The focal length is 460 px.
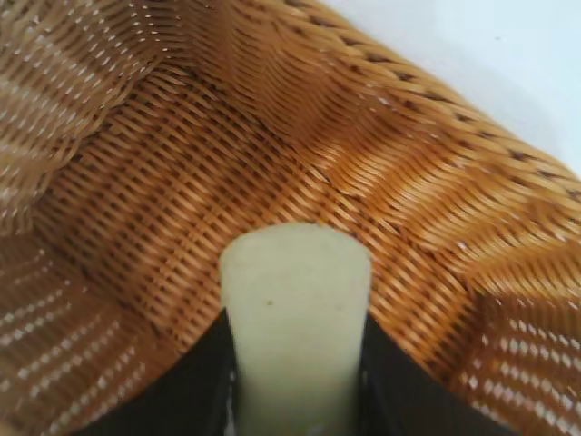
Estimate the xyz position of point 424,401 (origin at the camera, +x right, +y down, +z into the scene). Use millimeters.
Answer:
(21, 30, 74)

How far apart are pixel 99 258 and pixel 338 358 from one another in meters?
0.173

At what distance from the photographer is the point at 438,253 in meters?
0.233

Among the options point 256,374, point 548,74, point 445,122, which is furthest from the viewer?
point 548,74

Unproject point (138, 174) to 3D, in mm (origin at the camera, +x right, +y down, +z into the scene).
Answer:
(-77, -16, 231)

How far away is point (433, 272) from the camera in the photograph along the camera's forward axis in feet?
0.773

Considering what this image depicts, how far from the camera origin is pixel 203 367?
83 mm

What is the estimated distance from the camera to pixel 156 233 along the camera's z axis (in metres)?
0.229

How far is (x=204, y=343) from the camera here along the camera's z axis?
0.299ft

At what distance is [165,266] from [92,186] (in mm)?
53

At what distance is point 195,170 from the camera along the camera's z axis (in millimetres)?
232

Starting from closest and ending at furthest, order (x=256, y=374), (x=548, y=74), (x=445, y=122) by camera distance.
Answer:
(x=256, y=374) < (x=445, y=122) < (x=548, y=74)

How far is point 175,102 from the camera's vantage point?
236mm

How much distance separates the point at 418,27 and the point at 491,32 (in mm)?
38

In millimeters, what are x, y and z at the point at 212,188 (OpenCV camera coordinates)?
(-40, -10, 232)

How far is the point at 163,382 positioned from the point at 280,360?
20 mm

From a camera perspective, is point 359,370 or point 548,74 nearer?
point 359,370

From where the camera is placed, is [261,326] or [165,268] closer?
[261,326]

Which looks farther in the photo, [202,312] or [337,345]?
[202,312]

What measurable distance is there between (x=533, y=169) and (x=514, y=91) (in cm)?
8.8

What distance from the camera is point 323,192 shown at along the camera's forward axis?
23.4 cm

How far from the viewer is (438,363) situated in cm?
22.9

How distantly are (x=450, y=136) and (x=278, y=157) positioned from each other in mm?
85
